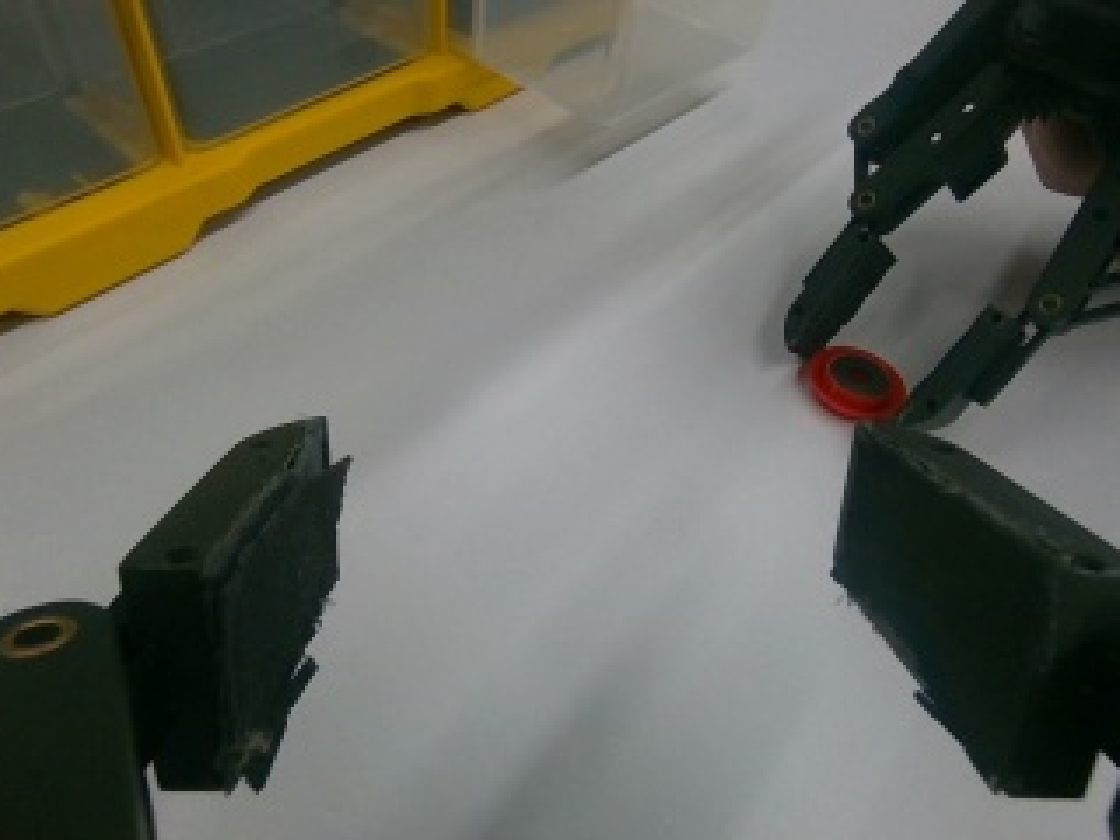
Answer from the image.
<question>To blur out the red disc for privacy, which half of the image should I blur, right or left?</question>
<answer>Right.</answer>
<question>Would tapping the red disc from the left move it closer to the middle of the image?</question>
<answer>No.</answer>
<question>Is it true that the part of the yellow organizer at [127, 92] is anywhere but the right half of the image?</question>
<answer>Yes.</answer>
